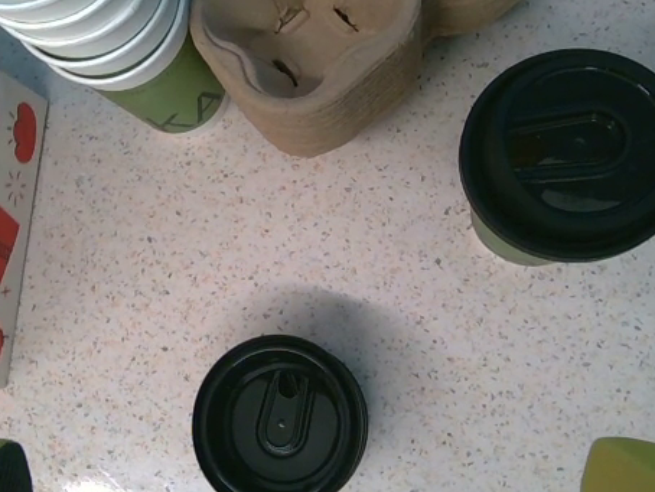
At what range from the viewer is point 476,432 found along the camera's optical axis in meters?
0.322

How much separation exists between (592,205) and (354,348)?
0.167 m

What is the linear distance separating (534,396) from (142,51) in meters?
0.277

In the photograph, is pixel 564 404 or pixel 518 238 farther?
pixel 564 404

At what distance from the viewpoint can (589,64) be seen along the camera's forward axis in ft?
0.760

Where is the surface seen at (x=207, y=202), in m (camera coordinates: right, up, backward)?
(-0.081, 0.029, -0.375)

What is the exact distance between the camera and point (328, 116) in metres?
0.277

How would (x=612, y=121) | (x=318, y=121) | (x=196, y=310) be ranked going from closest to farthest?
(x=612, y=121) → (x=318, y=121) → (x=196, y=310)

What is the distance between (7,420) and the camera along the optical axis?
36.8cm

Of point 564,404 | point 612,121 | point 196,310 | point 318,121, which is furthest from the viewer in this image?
point 196,310

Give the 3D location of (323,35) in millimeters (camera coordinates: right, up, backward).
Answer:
(-2, 118, -319)

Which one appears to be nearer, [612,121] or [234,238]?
[612,121]

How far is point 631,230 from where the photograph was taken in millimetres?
225

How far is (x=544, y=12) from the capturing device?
1.192ft

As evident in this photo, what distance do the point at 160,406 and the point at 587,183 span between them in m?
0.275

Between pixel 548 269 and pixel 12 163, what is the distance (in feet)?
1.152

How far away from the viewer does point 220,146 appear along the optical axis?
381mm

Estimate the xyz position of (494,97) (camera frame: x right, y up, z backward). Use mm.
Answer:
(68, 61, -239)

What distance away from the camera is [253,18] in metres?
0.311

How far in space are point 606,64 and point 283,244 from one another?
204 mm

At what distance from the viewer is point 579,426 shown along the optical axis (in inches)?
12.40

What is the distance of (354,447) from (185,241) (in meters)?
0.176

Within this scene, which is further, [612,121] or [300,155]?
[300,155]
